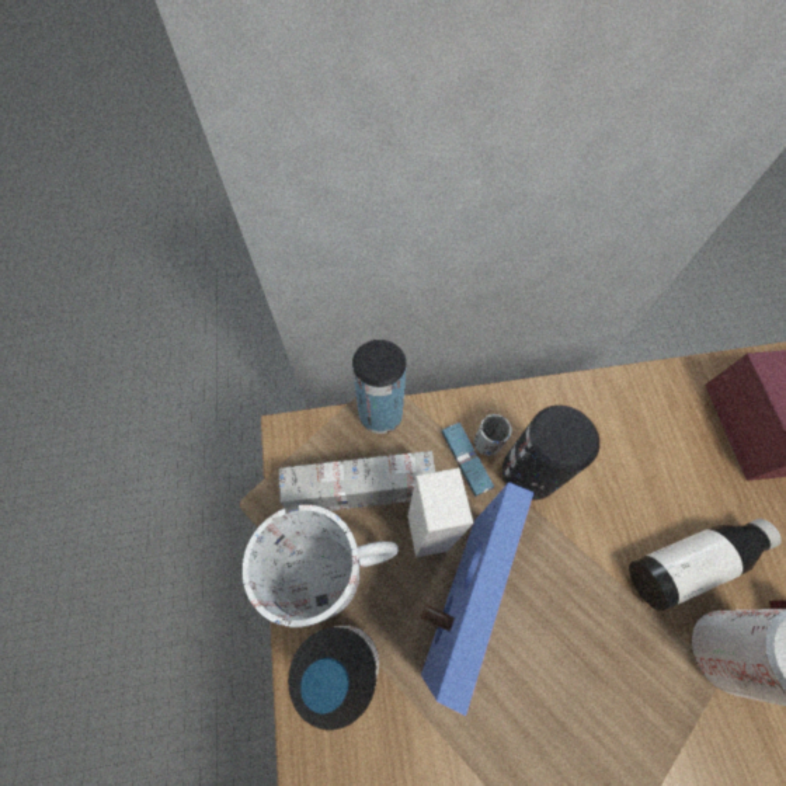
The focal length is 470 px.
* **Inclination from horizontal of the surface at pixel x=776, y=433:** 89°
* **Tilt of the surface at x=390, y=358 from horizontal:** 0°
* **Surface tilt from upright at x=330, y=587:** 90°
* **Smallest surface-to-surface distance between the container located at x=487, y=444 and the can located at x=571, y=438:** 8 mm
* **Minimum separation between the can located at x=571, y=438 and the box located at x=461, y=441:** 16 mm
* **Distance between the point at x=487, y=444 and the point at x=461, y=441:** 38 mm
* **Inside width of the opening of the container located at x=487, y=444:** 31 mm
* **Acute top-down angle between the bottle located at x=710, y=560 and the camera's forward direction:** 68°
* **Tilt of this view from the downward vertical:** 26°
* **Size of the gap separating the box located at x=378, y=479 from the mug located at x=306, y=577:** 21 mm
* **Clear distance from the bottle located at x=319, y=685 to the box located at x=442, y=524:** 88 mm
